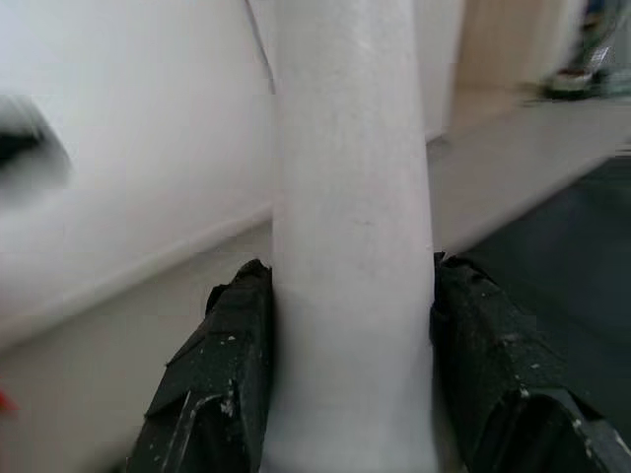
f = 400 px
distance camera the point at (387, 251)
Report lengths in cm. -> 7.6cm
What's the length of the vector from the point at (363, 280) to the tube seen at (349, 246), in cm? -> 0.7cm
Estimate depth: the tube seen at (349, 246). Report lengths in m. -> 0.076m
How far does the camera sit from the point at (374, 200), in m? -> 0.076m
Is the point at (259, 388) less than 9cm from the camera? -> Yes
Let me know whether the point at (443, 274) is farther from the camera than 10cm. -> No
